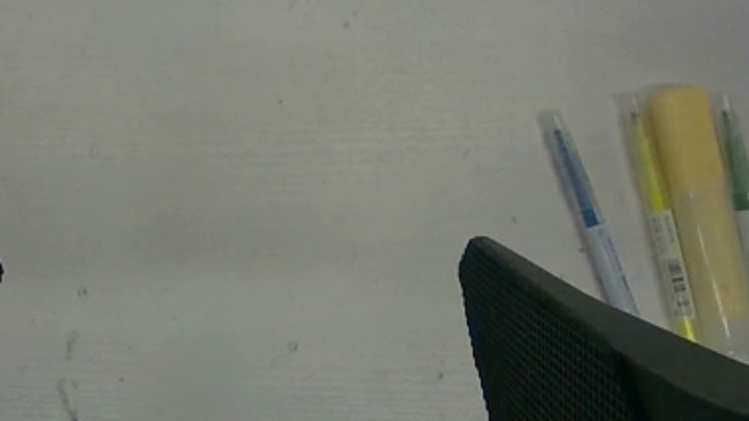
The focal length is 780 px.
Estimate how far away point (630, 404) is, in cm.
8.3
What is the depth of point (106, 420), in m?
0.325
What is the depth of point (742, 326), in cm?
33.3
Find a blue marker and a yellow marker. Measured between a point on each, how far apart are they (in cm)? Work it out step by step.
Blue marker: pixel (600, 251), depth ≈ 33.6 cm
Yellow marker: pixel (680, 112), depth ≈ 33.2 cm
Offset across the image ≈ 6.9 cm
Depth offset = 33.6 - 33.2 = 0.4 cm
Distance = √(offset across the image² + depth offset²) = √(6.9² + 0.4²) = 6.9 cm
